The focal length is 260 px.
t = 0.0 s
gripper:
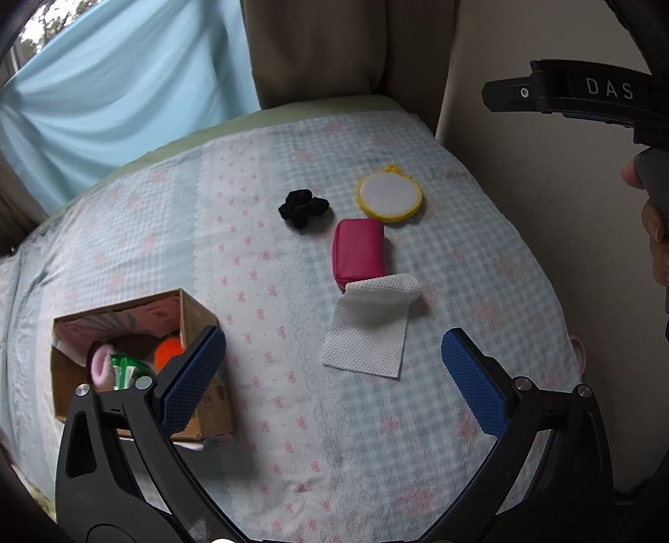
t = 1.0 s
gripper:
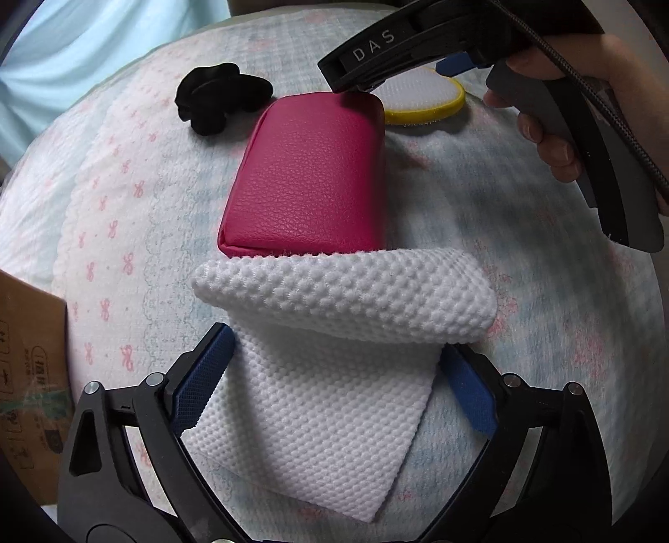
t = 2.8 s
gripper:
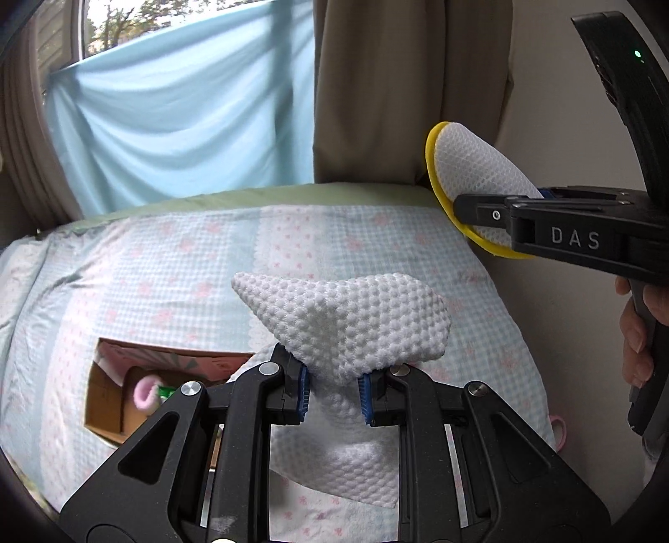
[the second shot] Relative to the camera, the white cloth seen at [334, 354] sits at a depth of 9.9 cm.
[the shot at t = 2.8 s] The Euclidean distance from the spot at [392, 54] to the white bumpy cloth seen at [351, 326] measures 68.8 cm.
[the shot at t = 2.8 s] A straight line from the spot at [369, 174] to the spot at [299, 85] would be 40.4 cm long.
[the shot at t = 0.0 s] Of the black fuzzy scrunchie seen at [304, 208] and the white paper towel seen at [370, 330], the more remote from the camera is the black fuzzy scrunchie.
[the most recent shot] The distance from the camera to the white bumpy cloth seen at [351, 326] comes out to 8.5 cm.
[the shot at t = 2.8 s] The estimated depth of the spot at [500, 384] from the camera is 36.2 cm.
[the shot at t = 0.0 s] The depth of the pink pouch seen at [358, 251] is 33.2 cm.
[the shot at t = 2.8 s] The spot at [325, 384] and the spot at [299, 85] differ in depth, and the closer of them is the spot at [325, 384].
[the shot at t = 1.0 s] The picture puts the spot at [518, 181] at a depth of 13.6 cm.
